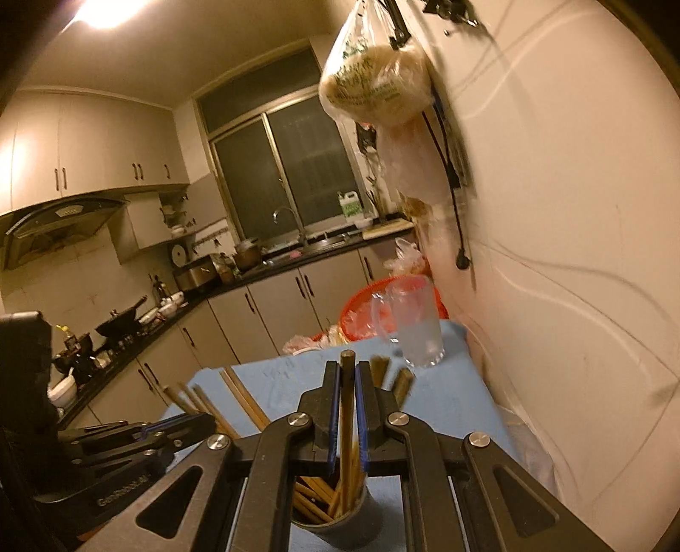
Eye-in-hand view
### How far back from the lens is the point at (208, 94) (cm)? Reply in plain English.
The point at (208, 94) lies at roughly 160 centimetres from the camera.

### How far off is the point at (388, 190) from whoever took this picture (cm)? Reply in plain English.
The z-distance from the camera to the point at (388, 190) is 161 centimetres.

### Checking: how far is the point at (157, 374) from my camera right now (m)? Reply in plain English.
The point at (157, 374) sits 1.07 metres from the camera.

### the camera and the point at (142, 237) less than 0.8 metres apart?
No

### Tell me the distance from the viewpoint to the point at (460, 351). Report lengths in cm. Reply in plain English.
The point at (460, 351) has a depth from the camera of 44 centimetres.

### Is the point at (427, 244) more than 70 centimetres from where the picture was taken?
Yes

